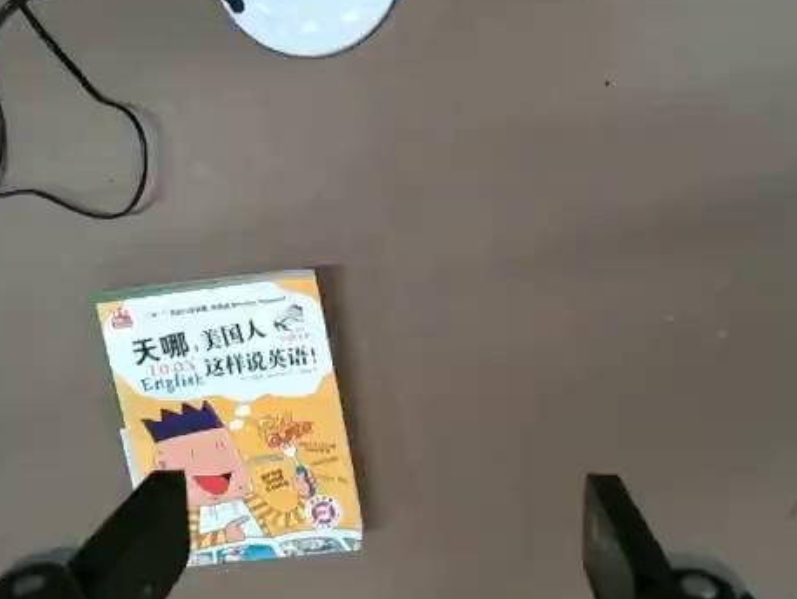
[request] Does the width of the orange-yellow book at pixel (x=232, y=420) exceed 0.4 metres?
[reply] nope
